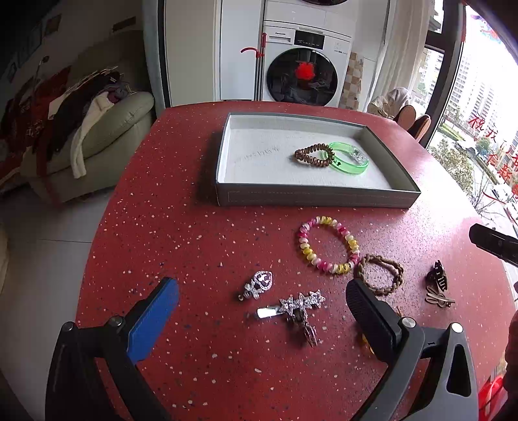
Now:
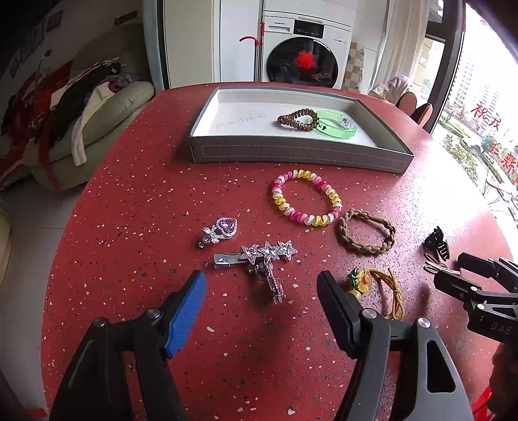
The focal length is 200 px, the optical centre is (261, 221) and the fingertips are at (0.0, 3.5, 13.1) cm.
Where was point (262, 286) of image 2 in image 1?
[298, 331]
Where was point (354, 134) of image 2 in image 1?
[366, 168]
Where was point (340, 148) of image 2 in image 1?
[357, 193]
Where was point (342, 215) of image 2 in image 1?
[360, 261]
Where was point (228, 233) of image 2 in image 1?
[265, 286]
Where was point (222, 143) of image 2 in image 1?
[249, 190]
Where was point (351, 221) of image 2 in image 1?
[367, 264]
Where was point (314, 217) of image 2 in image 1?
[337, 266]
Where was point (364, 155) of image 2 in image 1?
[378, 197]
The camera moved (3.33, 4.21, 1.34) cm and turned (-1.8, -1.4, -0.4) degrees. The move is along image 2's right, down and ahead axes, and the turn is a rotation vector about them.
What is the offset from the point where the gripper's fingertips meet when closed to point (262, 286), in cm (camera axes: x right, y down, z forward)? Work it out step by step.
Match in image 1: (298, 331)
Lens distortion: too large to triangulate
Estimated depth ≈ 13.7 cm
Right of the camera ≈ 0.1 cm
Down from the camera ≈ 4.6 cm
Offset = (right, down, depth) − fingertips = (0.1, 4.6, 13.7) − (0.0, 3.5, 13.1) = (0.1, 1.1, 0.6) cm
Is that point where the fingertips would close? maybe
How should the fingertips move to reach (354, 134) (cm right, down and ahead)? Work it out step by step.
Match in image 1: (366, 168)
Lens distortion: too large to triangulate
Estimated depth ≈ 27.0 cm
Right of the camera ≈ 14.8 cm
Down from the camera ≈ -13.8 cm
Offset = (right, down, depth) − fingertips = (14.8, -13.8, 27.0) − (0.0, 3.5, 13.1) = (14.8, -17.3, 13.9) cm
Is that point where the fingertips would close? no
